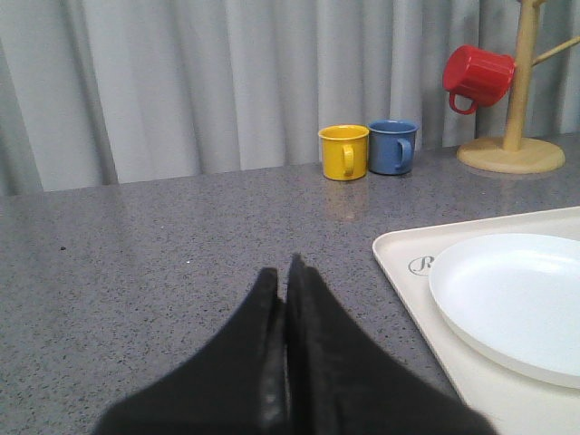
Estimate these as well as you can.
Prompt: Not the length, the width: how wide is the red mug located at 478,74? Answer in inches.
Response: Somewhere near 3.6 in.

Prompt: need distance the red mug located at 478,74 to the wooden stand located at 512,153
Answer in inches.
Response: It's about 6.2 in.

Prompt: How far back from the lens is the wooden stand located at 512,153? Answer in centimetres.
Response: Roughly 69.7 cm.

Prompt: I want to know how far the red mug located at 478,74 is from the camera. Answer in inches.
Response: Looks like 24.2 in.

